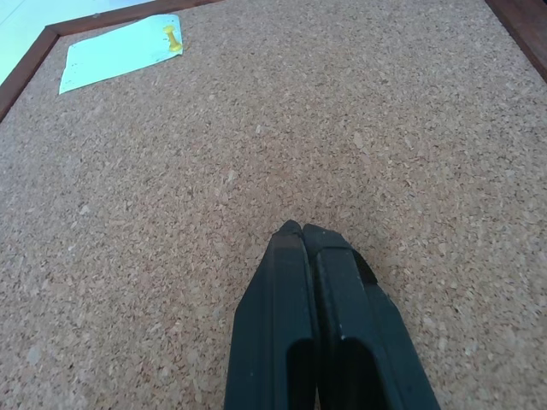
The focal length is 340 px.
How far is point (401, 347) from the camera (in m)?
0.06
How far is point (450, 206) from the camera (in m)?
0.10
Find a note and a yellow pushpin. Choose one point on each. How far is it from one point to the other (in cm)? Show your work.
Note: pixel (120, 53), depth ≈ 20.4 cm
Yellow pushpin: pixel (173, 38), depth ≈ 20.0 cm
Offset across the image ≈ 3.4 cm
Depth offset = 20.4 - 20.0 = 0.4 cm
Total distance = √(offset across the image² + depth offset²) = √(3.4² + 0.4²) = 3.4 cm
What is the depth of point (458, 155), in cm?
11.3
